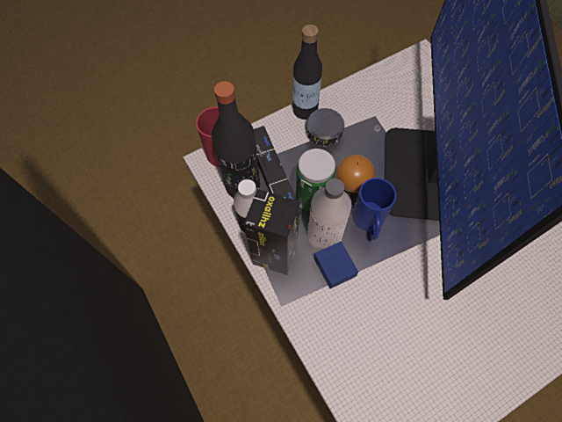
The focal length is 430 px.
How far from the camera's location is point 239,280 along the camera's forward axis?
145.9 centimetres

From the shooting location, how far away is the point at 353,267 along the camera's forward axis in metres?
0.805

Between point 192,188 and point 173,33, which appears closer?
point 192,188

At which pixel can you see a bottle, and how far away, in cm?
[306, 75], 86.6 cm

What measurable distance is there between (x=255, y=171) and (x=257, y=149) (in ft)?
0.311

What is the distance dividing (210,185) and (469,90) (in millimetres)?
532

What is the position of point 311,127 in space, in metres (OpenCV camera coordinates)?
(0.067, -0.183, 0.939)

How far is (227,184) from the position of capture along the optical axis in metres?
0.858

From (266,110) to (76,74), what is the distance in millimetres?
854

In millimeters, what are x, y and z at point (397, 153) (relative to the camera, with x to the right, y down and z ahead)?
(256, -126, 938)

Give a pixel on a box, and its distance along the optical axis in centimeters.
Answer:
(272,230), 65.6 centimeters

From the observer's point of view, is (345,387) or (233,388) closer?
(345,387)

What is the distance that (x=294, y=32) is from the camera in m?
1.949

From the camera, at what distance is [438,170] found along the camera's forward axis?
0.806m

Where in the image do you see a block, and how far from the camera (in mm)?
(335, 265), 808 mm

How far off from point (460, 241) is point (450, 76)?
1.057 ft

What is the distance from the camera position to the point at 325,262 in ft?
2.658

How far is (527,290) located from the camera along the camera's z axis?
81.8 centimetres

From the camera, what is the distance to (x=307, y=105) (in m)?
0.950

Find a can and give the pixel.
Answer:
(325, 127)

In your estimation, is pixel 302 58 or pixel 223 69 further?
pixel 223 69
